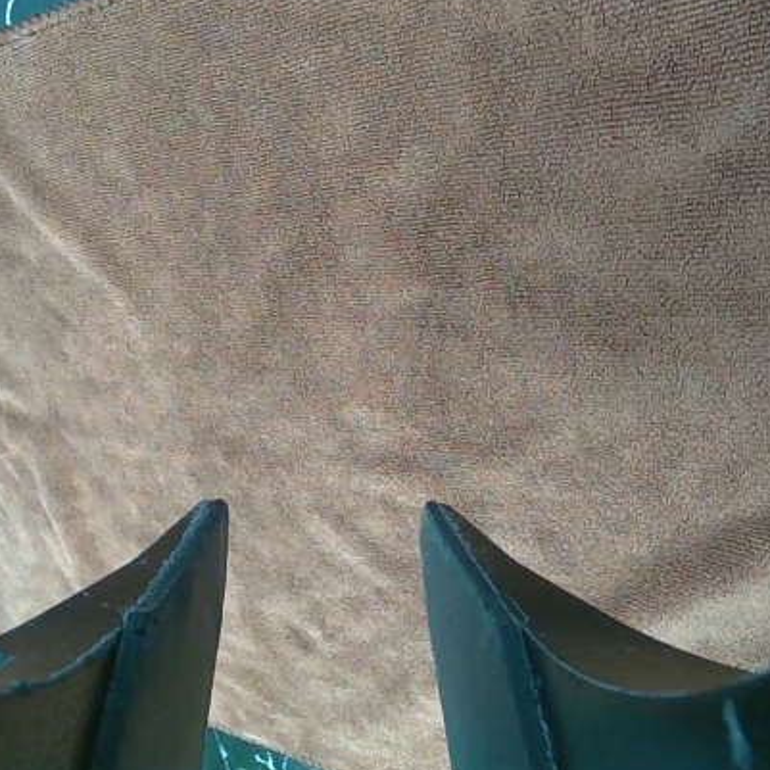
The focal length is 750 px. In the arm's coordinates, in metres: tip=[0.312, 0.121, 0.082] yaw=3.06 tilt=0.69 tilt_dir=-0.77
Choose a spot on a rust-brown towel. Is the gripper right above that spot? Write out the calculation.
Rust-brown towel: at (542, 240)
Where the gripper would land: (466, 395)
Gap right in the picture ≈ 0.017 m
Gap up in the picture ≈ 0.043 m
Picture right, in the arm's axes = (cos(yaw), sin(yaw)) = (cos(3.06), sin(3.06)) = (-0.997, 0.082)
Picture up, in the arm's axes = (-sin(yaw), cos(yaw)) = (-0.082, -0.997)
Move = gap right × picture right + gap up × picture up = 0.017 × (-0.997, 0.082) + 0.043 × (-0.082, -0.997) = (-0.020, -0.041) m
Goal = tip + move = (0.312, 0.121) + (-0.020, -0.041) = (0.292, 0.080) m
Length of the move = √((-0.020)² + (-0.041)²) = 0.046 m
Lined up (within 0.02 m)? 0.046 ≥ 0.02, so no
